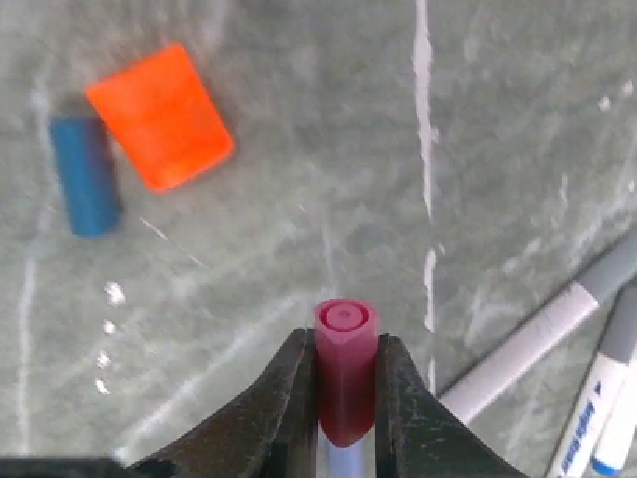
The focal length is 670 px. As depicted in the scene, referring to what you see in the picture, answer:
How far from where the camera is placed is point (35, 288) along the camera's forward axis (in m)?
0.195

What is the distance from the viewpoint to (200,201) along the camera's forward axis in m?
0.201

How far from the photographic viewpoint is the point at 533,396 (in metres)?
0.260

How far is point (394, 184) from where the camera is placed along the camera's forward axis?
216 mm

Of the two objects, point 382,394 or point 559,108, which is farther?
point 559,108

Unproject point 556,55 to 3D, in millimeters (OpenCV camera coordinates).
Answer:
(79, -61, 218)

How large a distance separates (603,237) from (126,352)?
0.570 feet

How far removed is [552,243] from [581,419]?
0.079 metres

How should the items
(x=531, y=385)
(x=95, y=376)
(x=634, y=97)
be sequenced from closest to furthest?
(x=95, y=376) → (x=634, y=97) → (x=531, y=385)

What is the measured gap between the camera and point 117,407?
21.3cm

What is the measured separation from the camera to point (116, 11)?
180mm

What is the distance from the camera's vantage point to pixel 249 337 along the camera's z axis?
21.8 cm

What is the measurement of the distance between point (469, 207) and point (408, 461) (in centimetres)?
15.8

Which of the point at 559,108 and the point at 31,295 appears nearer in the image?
the point at 31,295

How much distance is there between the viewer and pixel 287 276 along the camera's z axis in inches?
8.47

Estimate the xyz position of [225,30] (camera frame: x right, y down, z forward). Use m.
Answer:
(-0.025, -0.057, 0.188)

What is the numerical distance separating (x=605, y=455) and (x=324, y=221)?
0.165 meters

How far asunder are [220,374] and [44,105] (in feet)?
0.312

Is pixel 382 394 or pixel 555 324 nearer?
pixel 382 394

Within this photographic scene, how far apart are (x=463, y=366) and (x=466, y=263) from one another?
0.041m

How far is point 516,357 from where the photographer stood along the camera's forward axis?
0.241m

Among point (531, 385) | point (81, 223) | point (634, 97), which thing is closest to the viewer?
point (81, 223)

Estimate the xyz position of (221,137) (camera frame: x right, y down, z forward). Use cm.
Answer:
(-2.5, -2.7, 18.4)
